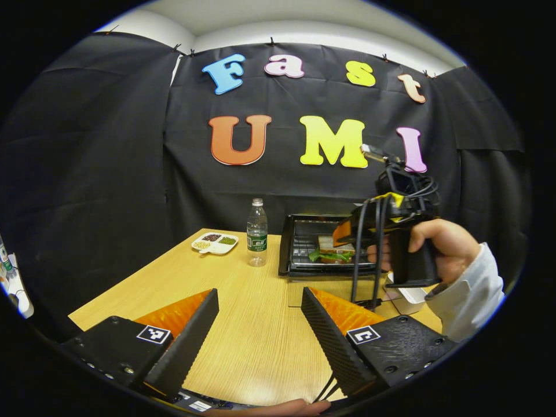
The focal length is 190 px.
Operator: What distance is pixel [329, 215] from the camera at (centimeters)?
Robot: Close to 42.6 centimeters.
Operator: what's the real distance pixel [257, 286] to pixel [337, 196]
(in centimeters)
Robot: About 63.3 centimeters apart.
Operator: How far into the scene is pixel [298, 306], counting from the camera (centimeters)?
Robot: Roughly 35.2 centimeters from the viewpoint.
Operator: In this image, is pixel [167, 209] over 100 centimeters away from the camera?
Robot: Nope
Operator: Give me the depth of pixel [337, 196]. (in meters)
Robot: Estimated at 0.869 meters.
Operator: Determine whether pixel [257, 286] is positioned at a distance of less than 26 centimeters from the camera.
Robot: Nope
